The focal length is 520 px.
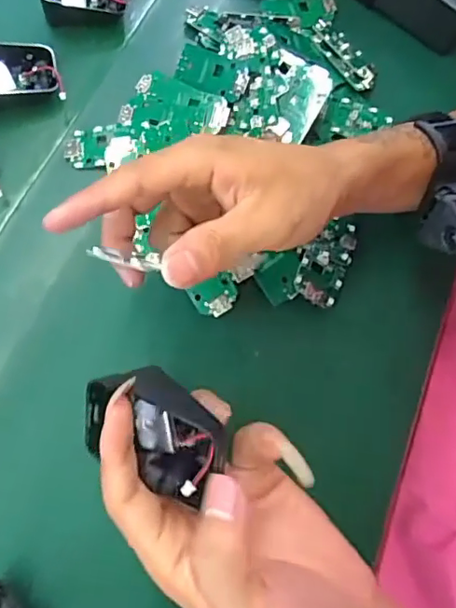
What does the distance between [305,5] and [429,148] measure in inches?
7.52

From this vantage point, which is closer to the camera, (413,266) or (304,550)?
(304,550)

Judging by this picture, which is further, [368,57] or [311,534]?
[368,57]

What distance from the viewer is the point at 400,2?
0.399m

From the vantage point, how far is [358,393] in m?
0.372

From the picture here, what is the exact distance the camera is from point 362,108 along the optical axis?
38.7cm

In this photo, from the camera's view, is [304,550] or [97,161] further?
[97,161]

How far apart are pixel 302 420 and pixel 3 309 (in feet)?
0.665

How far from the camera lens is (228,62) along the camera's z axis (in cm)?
35.0

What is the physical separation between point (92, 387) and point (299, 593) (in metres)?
0.118

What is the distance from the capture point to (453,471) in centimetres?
41.6

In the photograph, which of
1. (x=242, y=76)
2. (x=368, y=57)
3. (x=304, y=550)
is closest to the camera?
(x=304, y=550)

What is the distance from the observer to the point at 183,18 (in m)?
0.386

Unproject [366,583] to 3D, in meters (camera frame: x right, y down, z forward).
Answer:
(0.061, 0.120, 0.281)

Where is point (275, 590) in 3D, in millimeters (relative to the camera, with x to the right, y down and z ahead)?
(17, 105, 236)

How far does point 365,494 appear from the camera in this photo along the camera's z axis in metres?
0.361

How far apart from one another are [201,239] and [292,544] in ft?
0.475

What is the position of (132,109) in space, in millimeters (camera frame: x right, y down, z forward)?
(-70, -143, 356)

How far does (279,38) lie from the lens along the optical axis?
36.6cm

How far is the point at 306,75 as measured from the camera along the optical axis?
0.355 meters

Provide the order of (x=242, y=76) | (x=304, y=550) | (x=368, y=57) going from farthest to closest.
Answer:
1. (x=368, y=57)
2. (x=242, y=76)
3. (x=304, y=550)

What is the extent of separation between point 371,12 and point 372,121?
0.112 metres

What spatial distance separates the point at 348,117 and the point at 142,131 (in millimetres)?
160
